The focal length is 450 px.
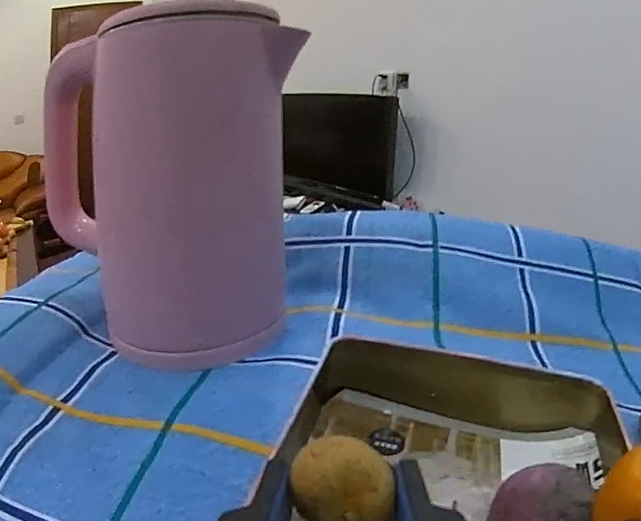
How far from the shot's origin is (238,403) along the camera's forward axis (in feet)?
0.787

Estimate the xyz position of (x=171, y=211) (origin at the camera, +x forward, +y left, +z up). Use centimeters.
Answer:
(25.0, 8.6, 3.1)

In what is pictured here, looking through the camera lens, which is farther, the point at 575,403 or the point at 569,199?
the point at 569,199

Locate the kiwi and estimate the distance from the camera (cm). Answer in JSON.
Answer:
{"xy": [343, 488], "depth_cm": 9.5}

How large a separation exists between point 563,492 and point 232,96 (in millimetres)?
250

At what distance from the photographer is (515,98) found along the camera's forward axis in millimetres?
1430

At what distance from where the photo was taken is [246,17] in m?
0.230

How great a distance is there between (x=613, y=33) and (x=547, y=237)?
1.263 meters

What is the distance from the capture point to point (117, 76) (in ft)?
0.744

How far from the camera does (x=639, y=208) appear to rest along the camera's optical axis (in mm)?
1159

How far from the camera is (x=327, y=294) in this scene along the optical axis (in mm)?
375

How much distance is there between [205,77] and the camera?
22.9 cm

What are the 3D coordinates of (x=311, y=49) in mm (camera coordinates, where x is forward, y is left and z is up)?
(2162, 60, 1122)

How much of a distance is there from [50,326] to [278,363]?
0.566ft

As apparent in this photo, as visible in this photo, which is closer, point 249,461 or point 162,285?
point 249,461

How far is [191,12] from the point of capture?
0.214 meters

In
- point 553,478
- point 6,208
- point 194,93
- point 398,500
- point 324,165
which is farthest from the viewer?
point 6,208

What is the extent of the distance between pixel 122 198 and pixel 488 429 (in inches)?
9.92
